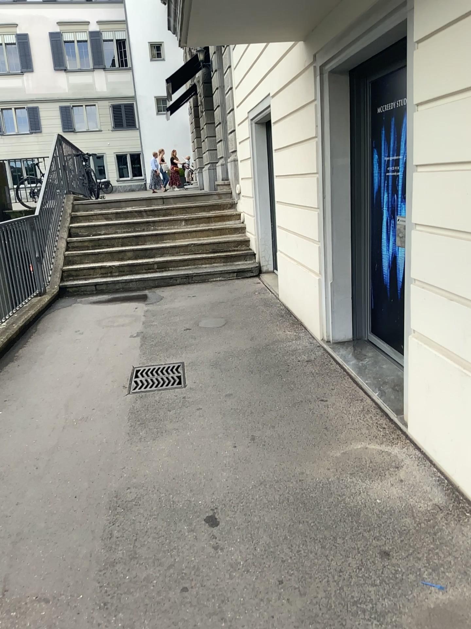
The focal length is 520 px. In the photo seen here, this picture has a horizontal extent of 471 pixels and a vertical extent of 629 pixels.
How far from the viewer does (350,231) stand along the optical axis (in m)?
4.22

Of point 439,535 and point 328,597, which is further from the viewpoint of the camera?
point 439,535

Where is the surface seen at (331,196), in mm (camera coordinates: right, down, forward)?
(767, -879, 4137)

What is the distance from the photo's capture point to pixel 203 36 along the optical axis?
3.95 metres

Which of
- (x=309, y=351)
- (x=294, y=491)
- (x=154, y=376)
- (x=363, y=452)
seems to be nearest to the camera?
(x=294, y=491)

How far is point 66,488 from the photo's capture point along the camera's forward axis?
257 cm

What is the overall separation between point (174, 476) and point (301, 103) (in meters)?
3.24

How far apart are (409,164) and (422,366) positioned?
978 millimetres

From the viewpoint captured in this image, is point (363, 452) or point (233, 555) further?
point (363, 452)

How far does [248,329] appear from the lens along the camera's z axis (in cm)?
499

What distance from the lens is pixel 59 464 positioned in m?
2.80

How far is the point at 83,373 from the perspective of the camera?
164 inches

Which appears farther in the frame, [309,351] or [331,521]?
[309,351]

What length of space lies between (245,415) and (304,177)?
2251 millimetres

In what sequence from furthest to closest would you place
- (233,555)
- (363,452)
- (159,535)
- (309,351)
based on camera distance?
1. (309,351)
2. (363,452)
3. (159,535)
4. (233,555)

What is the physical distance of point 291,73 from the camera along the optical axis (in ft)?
15.1

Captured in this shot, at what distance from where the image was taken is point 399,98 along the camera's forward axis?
3.33 metres

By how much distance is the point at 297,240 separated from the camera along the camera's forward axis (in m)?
4.90

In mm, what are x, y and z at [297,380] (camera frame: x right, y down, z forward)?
(442, 518, 3695)

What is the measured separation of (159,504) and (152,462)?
0.39 m

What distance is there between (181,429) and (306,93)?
2.85 m

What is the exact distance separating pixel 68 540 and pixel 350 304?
290 centimetres

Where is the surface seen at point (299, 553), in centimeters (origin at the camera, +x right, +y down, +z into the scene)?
(25, 94, 201)
